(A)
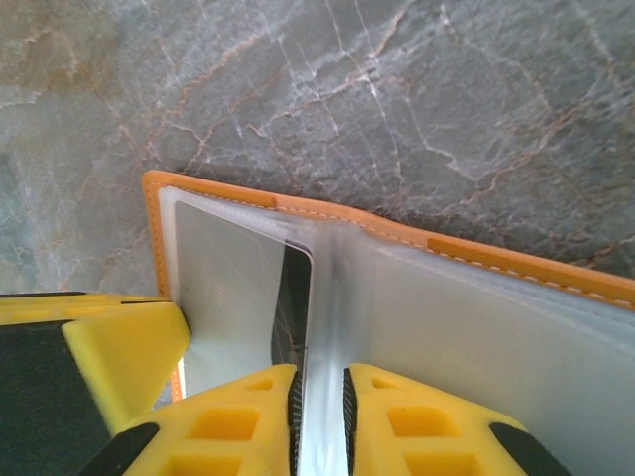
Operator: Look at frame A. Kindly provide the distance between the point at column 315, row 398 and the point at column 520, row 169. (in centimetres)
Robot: 7.3cm.
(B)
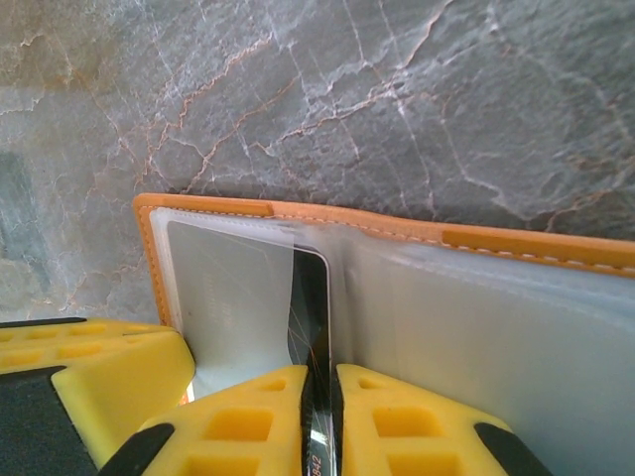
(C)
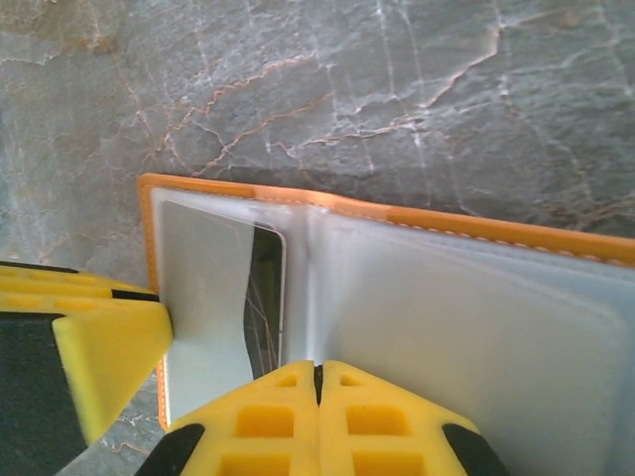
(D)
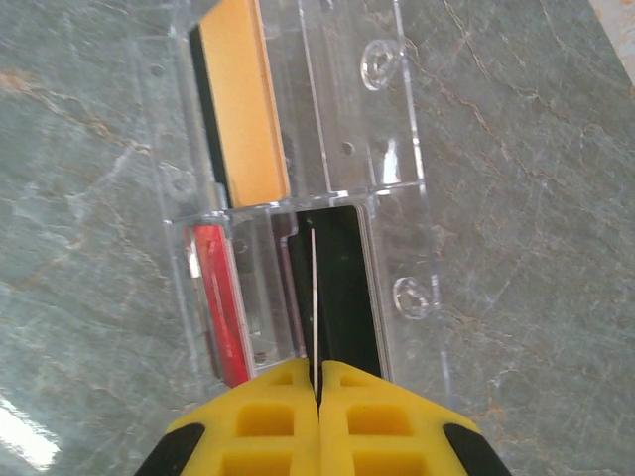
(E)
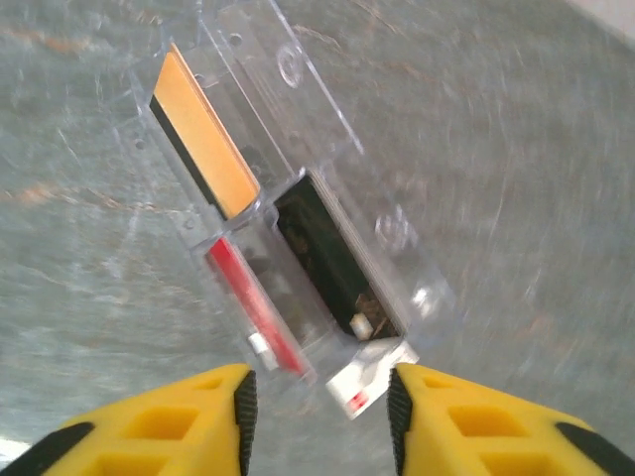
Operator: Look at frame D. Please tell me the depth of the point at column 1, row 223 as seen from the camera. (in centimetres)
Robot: 19.0cm.
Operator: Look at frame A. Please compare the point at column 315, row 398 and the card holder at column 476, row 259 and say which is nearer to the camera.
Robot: The card holder at column 476, row 259.
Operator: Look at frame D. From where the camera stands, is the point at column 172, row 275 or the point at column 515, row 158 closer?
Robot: The point at column 172, row 275.
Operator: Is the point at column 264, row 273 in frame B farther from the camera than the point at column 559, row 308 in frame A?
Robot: Yes.
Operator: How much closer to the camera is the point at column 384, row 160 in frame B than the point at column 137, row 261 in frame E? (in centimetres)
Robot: 17.3cm.
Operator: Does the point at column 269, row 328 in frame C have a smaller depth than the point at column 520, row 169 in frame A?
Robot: No.
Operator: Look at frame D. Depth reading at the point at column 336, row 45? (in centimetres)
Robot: 23.2cm.
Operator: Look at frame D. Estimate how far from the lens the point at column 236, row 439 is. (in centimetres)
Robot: 6.1cm.
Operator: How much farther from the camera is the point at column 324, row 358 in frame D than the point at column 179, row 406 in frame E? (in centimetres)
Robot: 9.9cm.
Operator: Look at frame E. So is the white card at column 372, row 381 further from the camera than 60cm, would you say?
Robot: No.
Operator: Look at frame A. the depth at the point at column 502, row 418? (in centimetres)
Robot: 6.5cm.
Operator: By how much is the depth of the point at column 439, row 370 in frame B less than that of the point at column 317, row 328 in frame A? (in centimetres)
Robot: 2.2cm.
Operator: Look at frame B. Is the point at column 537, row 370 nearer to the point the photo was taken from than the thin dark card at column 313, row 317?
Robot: Yes.
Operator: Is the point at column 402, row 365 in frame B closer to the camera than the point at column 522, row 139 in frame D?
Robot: Yes.
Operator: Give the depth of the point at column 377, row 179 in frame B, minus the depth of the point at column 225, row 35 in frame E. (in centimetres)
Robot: -13.0cm.
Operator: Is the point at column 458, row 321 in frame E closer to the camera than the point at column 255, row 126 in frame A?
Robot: No.
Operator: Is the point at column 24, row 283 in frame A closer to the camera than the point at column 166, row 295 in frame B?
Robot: No.
